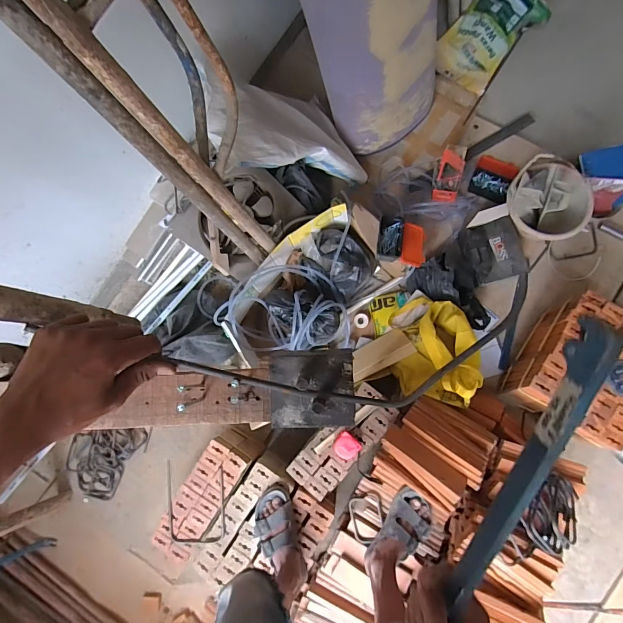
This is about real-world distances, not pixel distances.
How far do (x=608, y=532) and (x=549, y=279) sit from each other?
2.709 ft

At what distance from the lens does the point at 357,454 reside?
1058 millimetres

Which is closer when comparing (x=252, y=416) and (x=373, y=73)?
(x=252, y=416)

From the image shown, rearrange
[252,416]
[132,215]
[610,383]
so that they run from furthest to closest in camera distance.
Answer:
[132,215] > [610,383] > [252,416]

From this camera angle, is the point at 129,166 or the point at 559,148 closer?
the point at 129,166

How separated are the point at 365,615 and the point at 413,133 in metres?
1.585

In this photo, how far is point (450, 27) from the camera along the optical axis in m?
1.416

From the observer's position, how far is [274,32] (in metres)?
1.345

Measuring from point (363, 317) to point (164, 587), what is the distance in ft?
3.795

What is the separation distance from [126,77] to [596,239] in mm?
1483

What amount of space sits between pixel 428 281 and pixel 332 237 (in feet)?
1.187

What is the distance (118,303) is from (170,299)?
0.244 m

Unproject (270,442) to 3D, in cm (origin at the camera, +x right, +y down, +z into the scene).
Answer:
(-14.4, 46.5, 134.3)

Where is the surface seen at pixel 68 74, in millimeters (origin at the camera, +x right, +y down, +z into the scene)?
(-394, -383, 611)

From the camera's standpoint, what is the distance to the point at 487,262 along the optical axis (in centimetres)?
127.5

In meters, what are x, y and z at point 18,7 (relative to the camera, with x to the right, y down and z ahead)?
(-0.409, -0.424, 0.527)

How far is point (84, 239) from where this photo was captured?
1204 millimetres

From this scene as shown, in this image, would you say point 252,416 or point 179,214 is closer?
point 252,416

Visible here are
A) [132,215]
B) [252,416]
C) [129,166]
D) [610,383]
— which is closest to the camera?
[252,416]

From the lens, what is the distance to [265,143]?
1102mm

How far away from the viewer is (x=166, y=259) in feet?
4.661

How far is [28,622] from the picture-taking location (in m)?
1.265

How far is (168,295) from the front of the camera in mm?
1396
